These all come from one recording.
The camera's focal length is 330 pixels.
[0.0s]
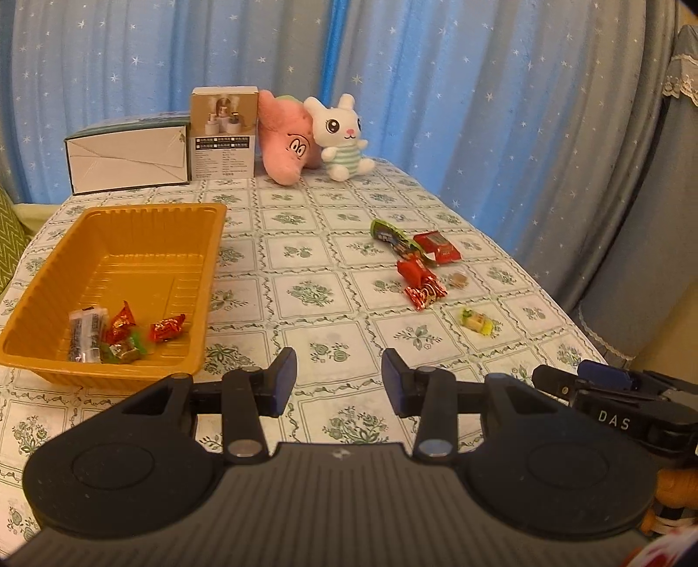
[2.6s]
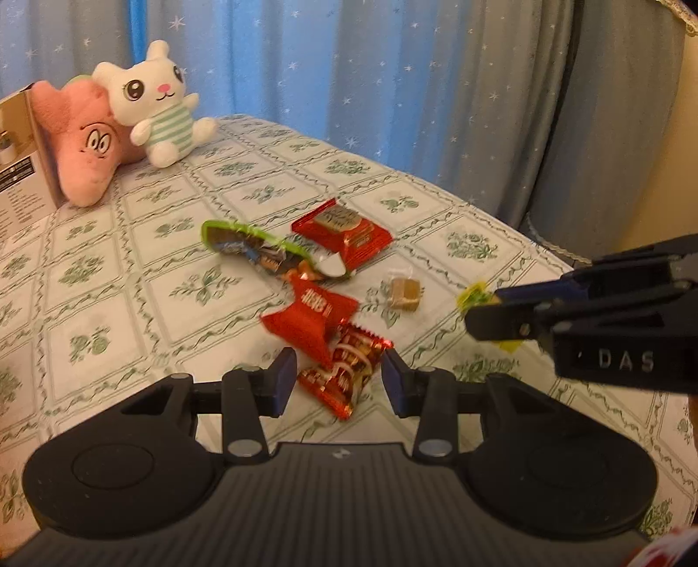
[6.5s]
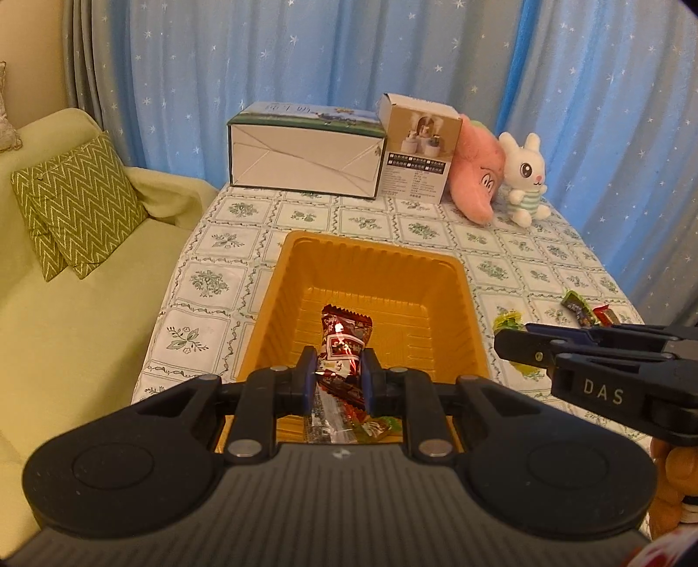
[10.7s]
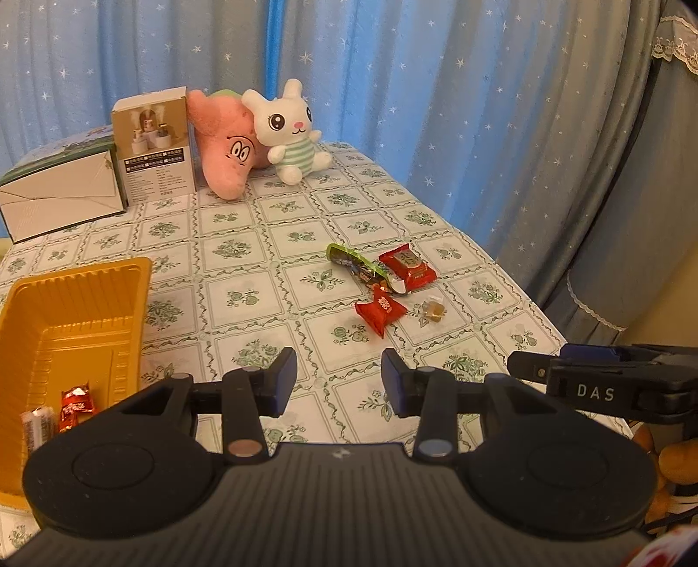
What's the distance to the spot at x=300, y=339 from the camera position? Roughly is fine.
34 cm.
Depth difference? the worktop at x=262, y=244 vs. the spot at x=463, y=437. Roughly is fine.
18 cm.
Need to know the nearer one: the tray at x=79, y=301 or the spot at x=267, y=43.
The tray at x=79, y=301.
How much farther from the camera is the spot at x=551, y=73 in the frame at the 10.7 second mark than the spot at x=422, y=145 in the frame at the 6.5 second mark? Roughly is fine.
17 cm.
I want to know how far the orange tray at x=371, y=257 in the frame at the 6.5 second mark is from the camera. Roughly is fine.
39 cm.
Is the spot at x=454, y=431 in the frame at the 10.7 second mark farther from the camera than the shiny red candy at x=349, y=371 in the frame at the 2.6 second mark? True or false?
False.
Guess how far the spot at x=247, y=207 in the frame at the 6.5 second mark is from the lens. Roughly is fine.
53 cm.
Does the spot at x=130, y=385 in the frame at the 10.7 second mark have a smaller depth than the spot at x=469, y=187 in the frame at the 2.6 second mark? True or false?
True.
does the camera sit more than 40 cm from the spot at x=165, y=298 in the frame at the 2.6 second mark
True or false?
False.
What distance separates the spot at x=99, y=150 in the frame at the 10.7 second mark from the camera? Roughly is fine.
40 cm.
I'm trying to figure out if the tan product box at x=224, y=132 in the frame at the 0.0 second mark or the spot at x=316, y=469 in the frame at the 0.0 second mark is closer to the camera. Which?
The spot at x=316, y=469 in the frame at the 0.0 second mark.
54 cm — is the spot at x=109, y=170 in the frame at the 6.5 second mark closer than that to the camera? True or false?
False.
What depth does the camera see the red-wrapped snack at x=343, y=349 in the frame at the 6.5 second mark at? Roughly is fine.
15 cm.
